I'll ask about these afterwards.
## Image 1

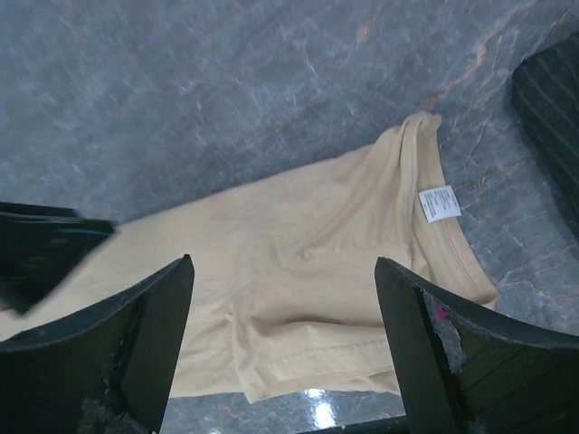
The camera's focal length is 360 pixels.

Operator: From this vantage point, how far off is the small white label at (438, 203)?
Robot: 318 millimetres.
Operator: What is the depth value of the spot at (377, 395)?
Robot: 338 millimetres.
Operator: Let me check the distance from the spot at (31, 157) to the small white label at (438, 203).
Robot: 528 millimetres.
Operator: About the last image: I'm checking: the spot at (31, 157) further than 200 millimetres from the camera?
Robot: Yes.
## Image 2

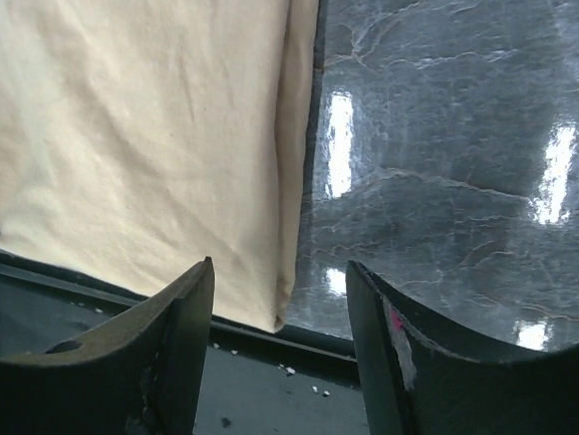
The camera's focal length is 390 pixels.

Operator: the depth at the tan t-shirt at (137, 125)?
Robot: 174 millimetres.
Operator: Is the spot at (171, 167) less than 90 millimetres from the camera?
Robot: No.
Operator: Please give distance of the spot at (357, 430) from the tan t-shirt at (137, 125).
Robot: 170 millimetres.
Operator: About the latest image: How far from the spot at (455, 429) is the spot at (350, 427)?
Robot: 134 millimetres.
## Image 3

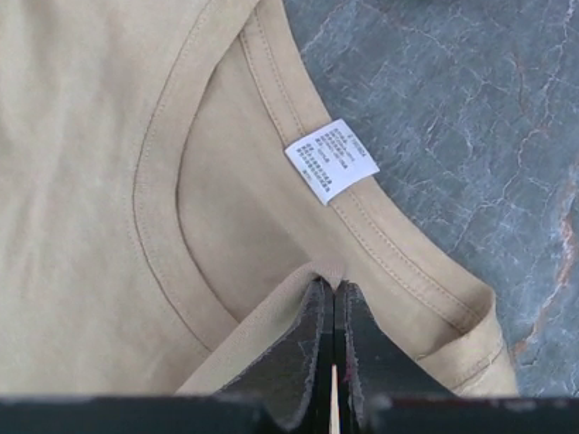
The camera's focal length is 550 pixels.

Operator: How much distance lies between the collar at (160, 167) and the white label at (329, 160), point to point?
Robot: 73 millimetres.
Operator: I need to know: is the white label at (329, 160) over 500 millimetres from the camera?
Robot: No.
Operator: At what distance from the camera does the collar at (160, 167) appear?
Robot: 245 millimetres.
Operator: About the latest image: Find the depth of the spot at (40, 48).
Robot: 247 millimetres.
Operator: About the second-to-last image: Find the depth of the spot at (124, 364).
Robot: 66 millimetres.
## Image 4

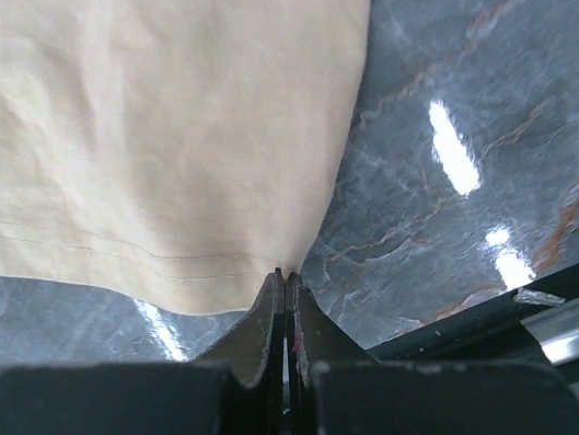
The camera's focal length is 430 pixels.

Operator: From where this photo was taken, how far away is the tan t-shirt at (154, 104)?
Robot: 156 millimetres.
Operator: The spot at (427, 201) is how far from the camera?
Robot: 149 millimetres.
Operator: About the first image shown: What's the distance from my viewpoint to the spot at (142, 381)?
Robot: 98 millimetres.
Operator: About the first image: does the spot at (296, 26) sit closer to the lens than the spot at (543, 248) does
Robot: No.
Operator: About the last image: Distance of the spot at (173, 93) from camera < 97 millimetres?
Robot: No.
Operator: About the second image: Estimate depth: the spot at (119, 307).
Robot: 238 millimetres.
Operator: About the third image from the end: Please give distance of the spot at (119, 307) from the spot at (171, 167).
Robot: 116 millimetres.
